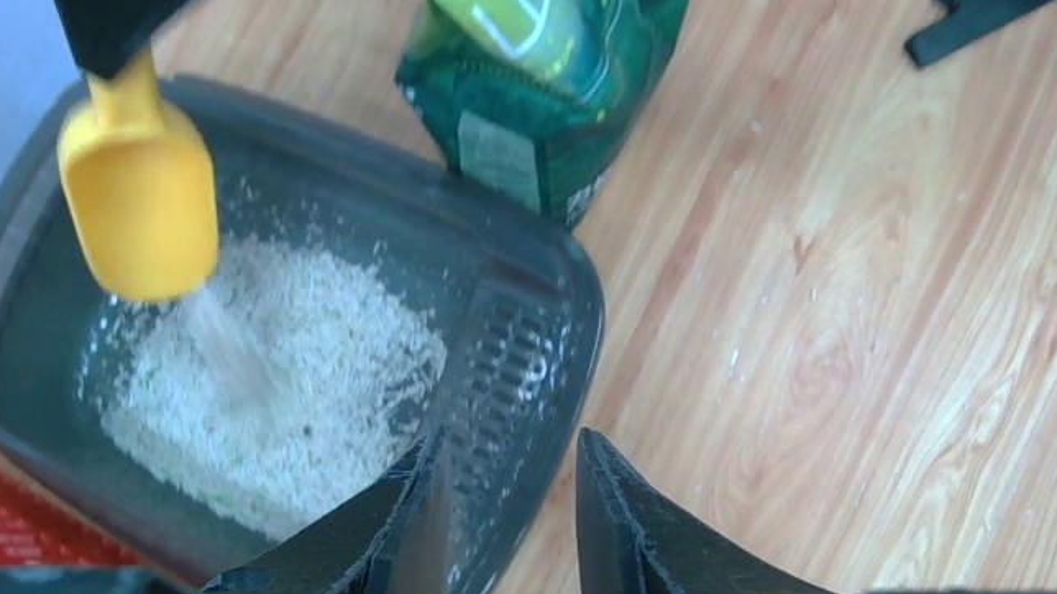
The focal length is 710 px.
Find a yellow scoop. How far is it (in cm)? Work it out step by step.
Pixel: (130, 148)
Opposite edges: (68, 202), (208, 156)
Size in pixels = sqrt((208 - 68)^2 + (202 - 156)^2) = 147 px
Physical size: about 6.1 cm
Distance from the camera = focal length * physical size / size in pixels = 710 * 6.1 / 147 = 29.5 cm
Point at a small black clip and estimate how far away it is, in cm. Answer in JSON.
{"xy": [985, 0], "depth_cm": 41.8}
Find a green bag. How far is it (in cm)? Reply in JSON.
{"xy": [547, 35], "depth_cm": 28.7}
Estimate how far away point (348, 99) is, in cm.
49.8
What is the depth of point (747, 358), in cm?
41.8
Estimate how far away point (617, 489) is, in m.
0.108
